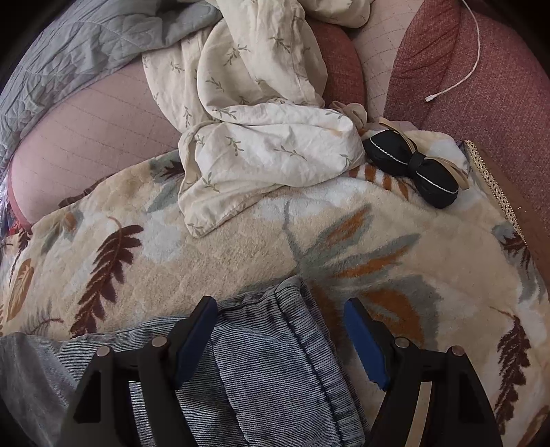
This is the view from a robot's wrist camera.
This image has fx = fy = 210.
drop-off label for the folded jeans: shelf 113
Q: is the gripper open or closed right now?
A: the gripper is open.
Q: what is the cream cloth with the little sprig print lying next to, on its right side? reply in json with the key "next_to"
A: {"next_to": "black bow with white stitching"}
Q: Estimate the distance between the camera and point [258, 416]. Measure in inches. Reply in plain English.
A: The camera depth at point [258, 416] is 3.4 inches.
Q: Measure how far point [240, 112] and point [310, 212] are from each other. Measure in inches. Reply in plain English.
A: The distance of point [240, 112] from point [310, 212] is about 4.6 inches.
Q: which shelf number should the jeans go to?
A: shelf 113
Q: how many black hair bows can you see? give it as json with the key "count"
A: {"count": 1}
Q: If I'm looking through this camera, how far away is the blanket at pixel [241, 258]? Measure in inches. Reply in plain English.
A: The blanket at pixel [241, 258] appears at a camera distance of 6.0 inches.
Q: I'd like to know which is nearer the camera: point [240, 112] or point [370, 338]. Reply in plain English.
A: Between point [240, 112] and point [370, 338], the one closer to the camera is point [370, 338].
